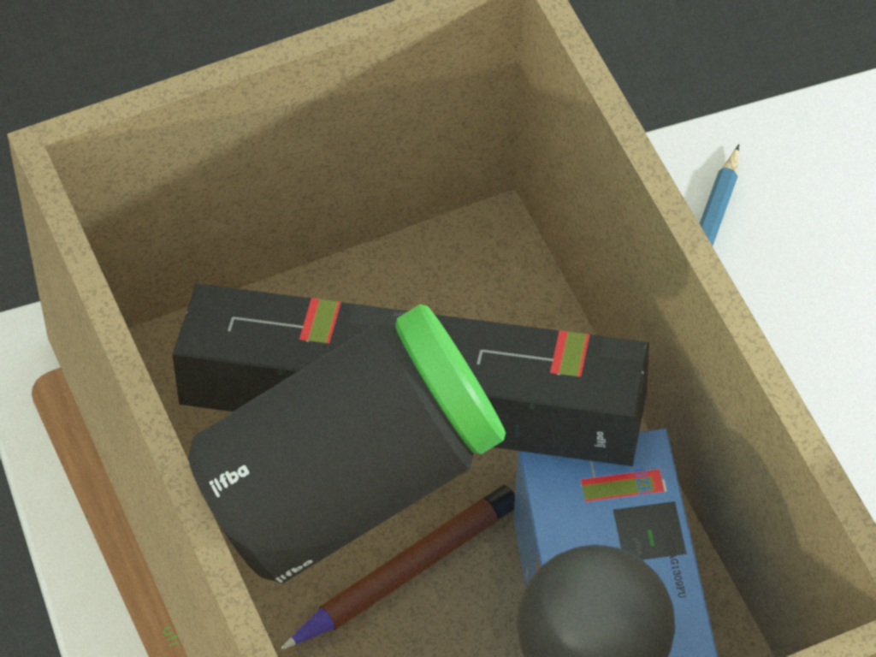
Estimate the camera's range to point (667, 641). A rough figure will do.
4 feet
Is the gap between the camera and the jar at (343, 445) smaller than 6.8 feet?
Yes
Distance from camera to the box at (508, 363): does it exceed 3 feet?
Yes
Estimate the depth separation of point (233, 49) relative to point (464, 316). A rough figure will do.
3 feet
